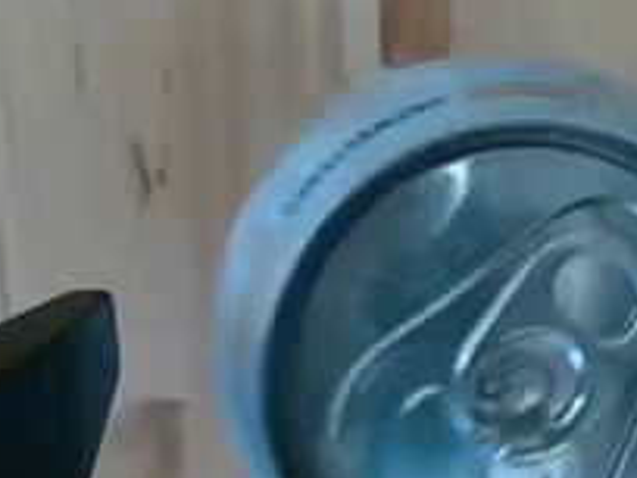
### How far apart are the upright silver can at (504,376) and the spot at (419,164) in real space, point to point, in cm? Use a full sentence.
The 3D distance between the upright silver can at (504,376) and the spot at (419,164) comes to 2.3 centimetres.

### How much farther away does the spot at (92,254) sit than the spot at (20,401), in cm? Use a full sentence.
Subtracting the depth of the spot at (20,401) from that of the spot at (92,254) gives 13.5 centimetres.

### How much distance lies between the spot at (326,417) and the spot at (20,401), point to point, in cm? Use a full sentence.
Taking depth into account, the spot at (326,417) and the spot at (20,401) are 3.0 centimetres apart.

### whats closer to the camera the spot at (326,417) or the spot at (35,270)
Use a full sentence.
Of the spot at (326,417) and the spot at (35,270), the one in front from the camera's view is the spot at (326,417).

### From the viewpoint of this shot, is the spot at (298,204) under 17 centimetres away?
Yes

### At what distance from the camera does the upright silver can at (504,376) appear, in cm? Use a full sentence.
The upright silver can at (504,376) lies at roughly 10.1 centimetres from the camera.

